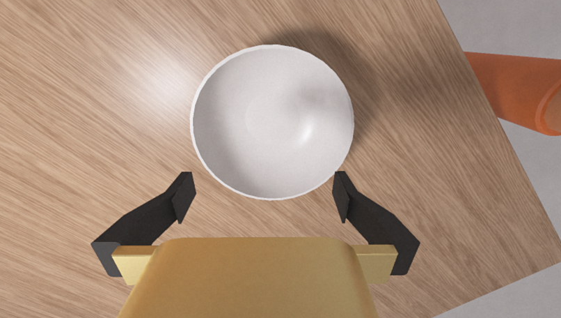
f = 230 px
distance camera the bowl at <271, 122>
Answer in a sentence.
That's 301 mm.

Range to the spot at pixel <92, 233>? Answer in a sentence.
The camera is 387 mm from the spot at pixel <92, 233>.

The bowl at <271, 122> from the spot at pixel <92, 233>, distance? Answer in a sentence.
That's roughly 368 mm.

